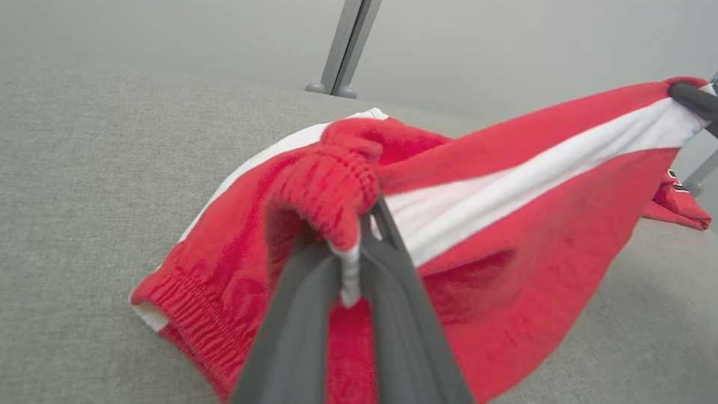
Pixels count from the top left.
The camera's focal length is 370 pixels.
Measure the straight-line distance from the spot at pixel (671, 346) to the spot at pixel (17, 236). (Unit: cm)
43.5 cm.
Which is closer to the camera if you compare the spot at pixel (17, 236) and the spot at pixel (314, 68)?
The spot at pixel (17, 236).
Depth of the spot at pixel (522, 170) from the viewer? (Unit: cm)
15.2 cm.
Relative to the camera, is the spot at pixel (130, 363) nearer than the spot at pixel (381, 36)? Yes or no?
Yes.
